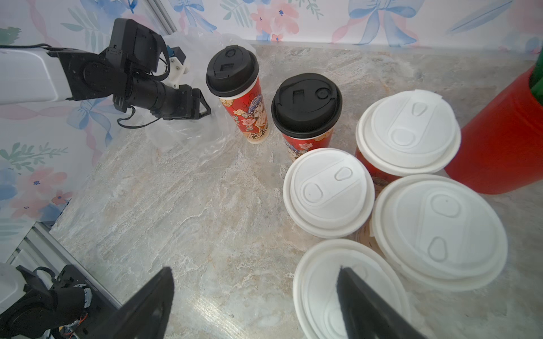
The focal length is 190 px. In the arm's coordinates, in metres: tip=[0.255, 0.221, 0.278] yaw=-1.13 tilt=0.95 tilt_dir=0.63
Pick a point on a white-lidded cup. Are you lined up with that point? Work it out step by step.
White-lidded cup: at (438, 230)
Spot straight below the gripper: (300, 273)
Error right in the picture ≈ 0.125 m
Error up in the picture ≈ 0.032 m
Picture right, in the arm's axes = (cos(yaw), sin(yaw)) = (cos(-1.13), sin(-1.13)) = (0.427, -0.904)
Picture up, in the arm's axes = (-sin(yaw), cos(yaw)) = (0.904, 0.427)
Move = error right × picture right + error up × picture up = 0.125 × (0.427, -0.904) + 0.032 × (0.904, 0.427) = (0.082, -0.099) m
New position = tip + move = (0.255, 0.221) + (0.082, -0.099) = (0.337, 0.122) m
Length of the move = √(0.082² + (-0.099)²) = 0.129 m
Lined up (within 0.02 m)? 0.129 ≥ 0.02, so no
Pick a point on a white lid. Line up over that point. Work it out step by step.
White lid: at (329, 191)
Spot straight below the gripper: (300, 273)
Error right in the picture ≈ 0.047 m
Error up in the picture ≈ 0.069 m
Picture right, in the arm's axes = (cos(yaw), sin(yaw)) = (cos(-1.13), sin(-1.13)) = (0.427, -0.904)
Picture up, in the arm's axes = (-sin(yaw), cos(yaw)) = (0.904, 0.427)
Move = error right × picture right + error up × picture up = 0.047 × (0.427, -0.904) + 0.069 × (0.904, 0.427) = (0.082, -0.013) m
New position = tip + move = (0.255, 0.221) + (0.082, -0.013) = (0.337, 0.208) m
Length of the move = √(0.082² + (-0.013)²) = 0.083 m
Already lined up (within 0.02 m)? 0.083 ≥ 0.02, so no
